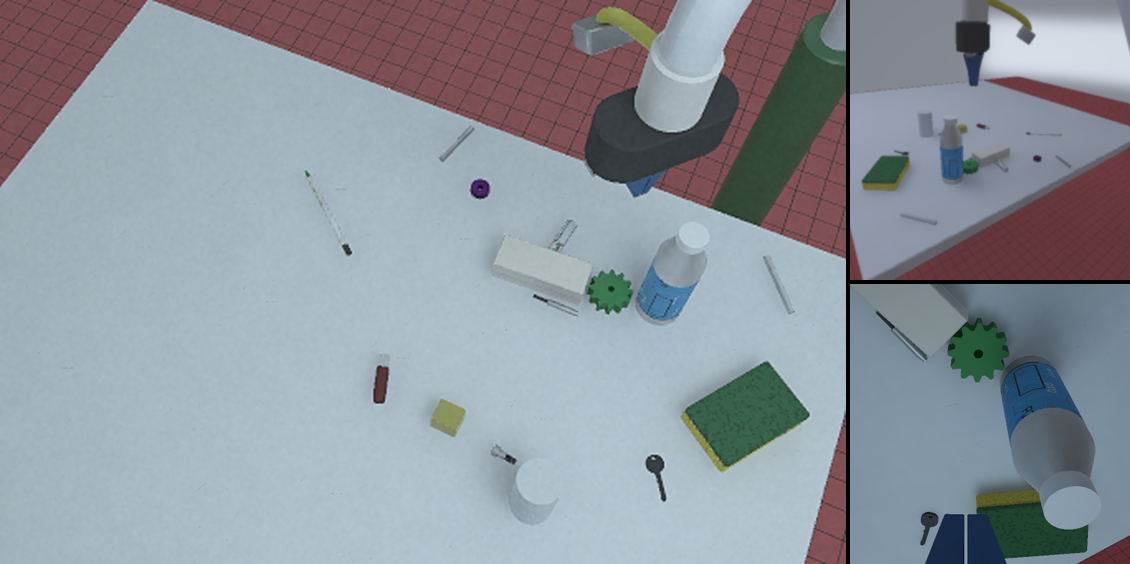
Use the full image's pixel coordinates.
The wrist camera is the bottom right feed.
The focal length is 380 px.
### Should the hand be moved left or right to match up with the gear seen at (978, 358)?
Right for the gear seen at (978, 358).

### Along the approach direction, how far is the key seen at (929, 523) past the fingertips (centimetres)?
Approx. 21.5 cm.

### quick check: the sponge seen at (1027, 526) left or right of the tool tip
I'm going with right.

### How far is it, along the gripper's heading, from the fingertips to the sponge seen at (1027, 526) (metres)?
Around 0.192 m to go.

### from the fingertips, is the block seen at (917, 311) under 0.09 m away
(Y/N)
N

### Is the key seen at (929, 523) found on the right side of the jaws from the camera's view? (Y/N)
N

